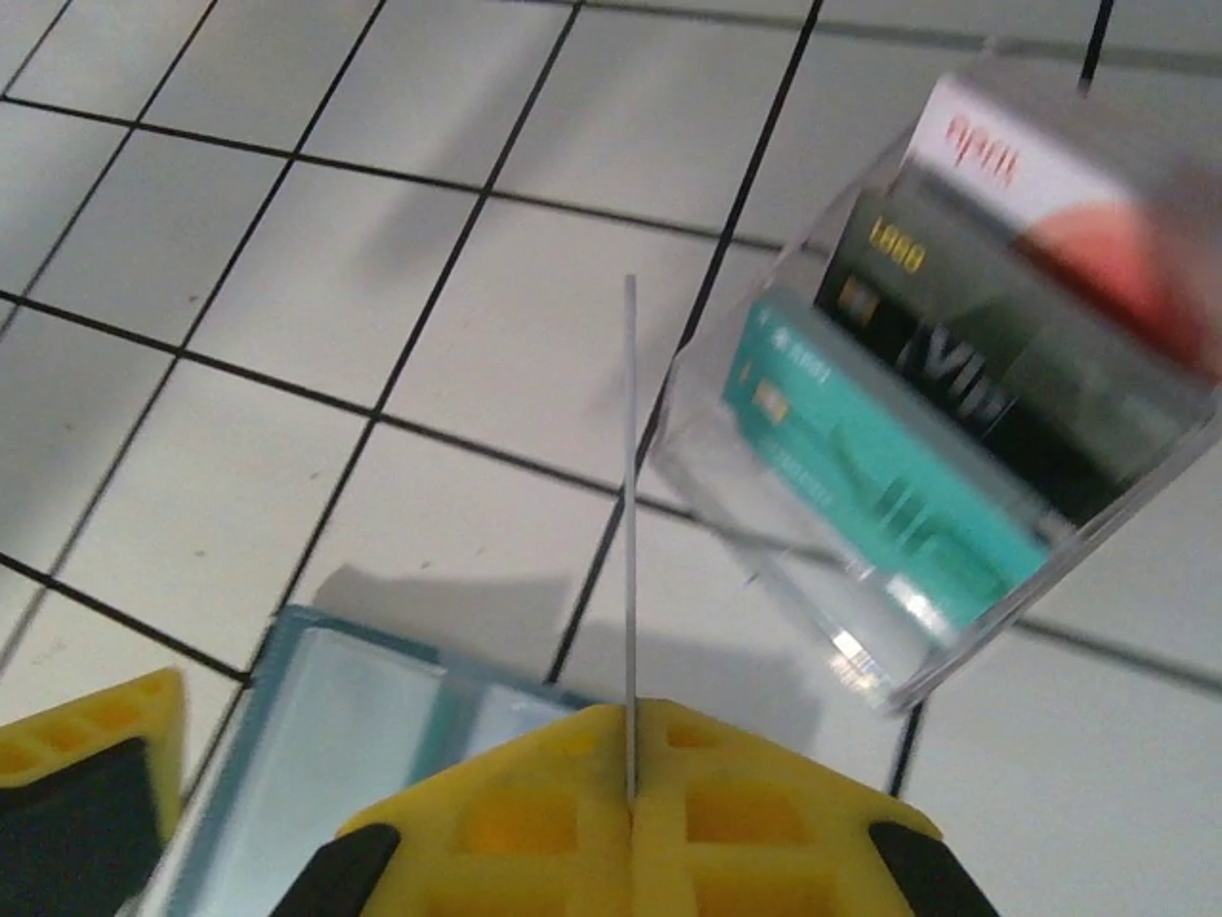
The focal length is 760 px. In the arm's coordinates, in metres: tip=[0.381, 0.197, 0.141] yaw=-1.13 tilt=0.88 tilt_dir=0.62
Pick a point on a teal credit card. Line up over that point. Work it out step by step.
Teal credit card: pixel (957, 554)
Spot straight below the gripper: (724, 765)
Offset right in the image ≈ 0.063 m
Offset up in the image ≈ 0.043 m
Image right, in the arm's axes = (cos(yaw), sin(yaw)) = (cos(-1.13), sin(-1.13)) = (0.427, -0.904)
Image up, in the arm's axes = (-sin(yaw), cos(yaw)) = (0.904, 0.427)
Move = offset right × image right + offset up × image up = 0.063 × (0.427, -0.904) + 0.043 × (0.904, 0.427) = (0.066, -0.039) m
Goal = tip + move = (0.381, 0.197) + (0.066, -0.039) = (0.447, 0.158) m
Distance to move = √(0.066² + (-0.039)²) = 0.077 m
Lined up already (within 0.02 m)? 0.077 ≥ 0.02, so no
